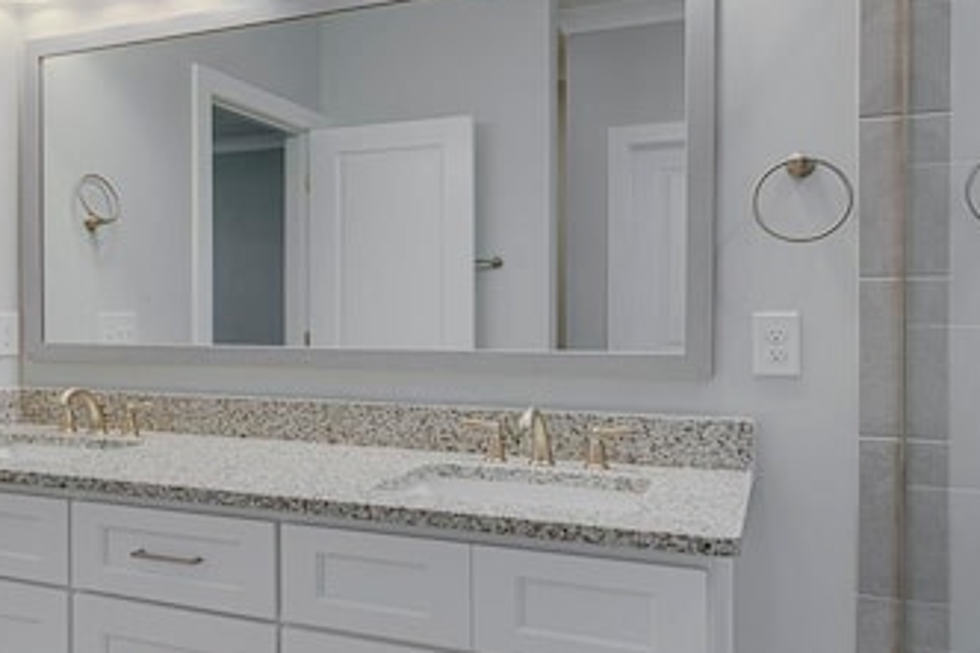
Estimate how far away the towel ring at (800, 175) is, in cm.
172.1
